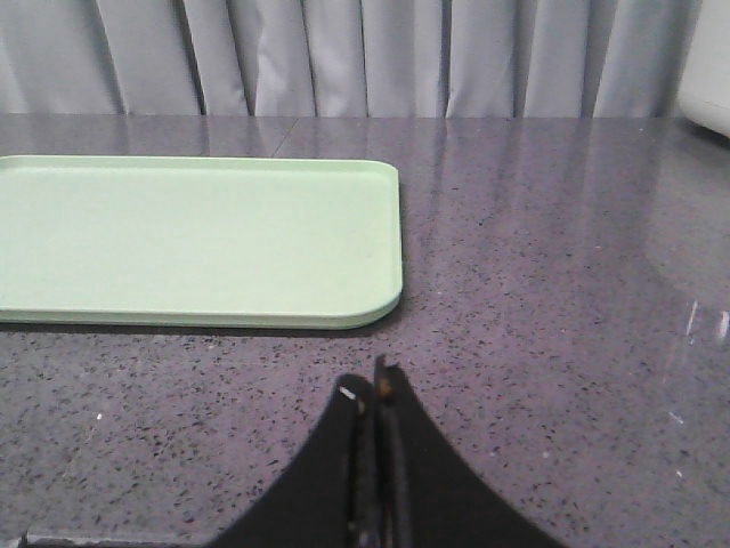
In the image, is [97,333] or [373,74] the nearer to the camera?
[97,333]

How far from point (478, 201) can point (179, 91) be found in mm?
471

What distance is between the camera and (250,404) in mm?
237

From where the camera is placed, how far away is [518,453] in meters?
0.212

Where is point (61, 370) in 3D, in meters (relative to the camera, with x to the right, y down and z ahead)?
(-0.137, 0.050, 0.259)

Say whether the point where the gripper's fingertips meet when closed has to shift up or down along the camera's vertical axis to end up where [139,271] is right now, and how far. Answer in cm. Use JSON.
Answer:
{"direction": "up", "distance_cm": 2.6}

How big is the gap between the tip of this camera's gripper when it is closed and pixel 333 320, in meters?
0.160

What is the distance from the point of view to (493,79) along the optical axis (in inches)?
27.40

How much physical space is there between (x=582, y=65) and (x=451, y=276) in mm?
477

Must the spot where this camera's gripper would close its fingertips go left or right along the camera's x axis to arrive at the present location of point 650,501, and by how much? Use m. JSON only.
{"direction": "right", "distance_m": 0.096}

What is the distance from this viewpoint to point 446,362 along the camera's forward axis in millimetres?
263

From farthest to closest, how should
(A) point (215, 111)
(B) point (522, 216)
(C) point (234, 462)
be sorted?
1. (A) point (215, 111)
2. (B) point (522, 216)
3. (C) point (234, 462)

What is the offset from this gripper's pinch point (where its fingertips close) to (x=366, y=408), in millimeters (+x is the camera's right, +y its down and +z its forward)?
(-2, -7, -21)

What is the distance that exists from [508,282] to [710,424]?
12.9 centimetres

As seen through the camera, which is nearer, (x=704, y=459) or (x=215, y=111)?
(x=704, y=459)

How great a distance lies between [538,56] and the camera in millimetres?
681

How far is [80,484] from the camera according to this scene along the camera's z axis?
0.660 ft

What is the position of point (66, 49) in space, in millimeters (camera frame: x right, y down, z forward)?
(-375, -268, 721)

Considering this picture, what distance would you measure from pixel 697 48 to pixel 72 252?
0.625m

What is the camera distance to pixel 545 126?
672 mm

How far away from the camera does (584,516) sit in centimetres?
18.8

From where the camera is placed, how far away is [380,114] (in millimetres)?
728

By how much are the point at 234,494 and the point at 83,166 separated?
41.9cm

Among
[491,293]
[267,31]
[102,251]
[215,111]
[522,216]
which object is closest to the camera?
[491,293]

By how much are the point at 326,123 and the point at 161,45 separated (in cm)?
23.3

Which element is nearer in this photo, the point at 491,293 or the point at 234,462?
the point at 234,462

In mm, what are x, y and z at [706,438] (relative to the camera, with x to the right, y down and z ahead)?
(133, 69, 219)
